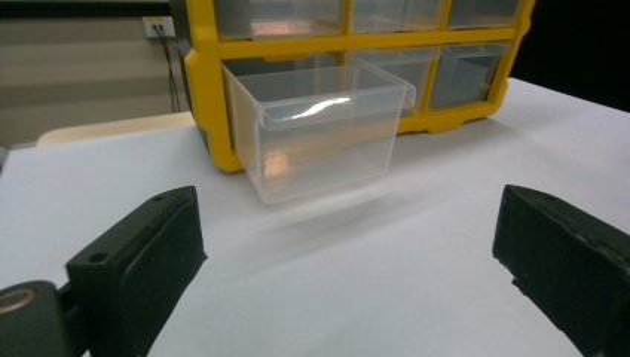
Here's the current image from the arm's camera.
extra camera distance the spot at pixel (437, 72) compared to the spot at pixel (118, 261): 31.4 centimeters
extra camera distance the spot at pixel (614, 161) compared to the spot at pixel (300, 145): 13.5 centimeters
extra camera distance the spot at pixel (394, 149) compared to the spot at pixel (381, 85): 10.5 centimeters
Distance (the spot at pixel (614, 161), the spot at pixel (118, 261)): 49.8 centimeters
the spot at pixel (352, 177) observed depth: 27.8 centimeters
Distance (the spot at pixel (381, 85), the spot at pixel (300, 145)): 8.4 centimeters
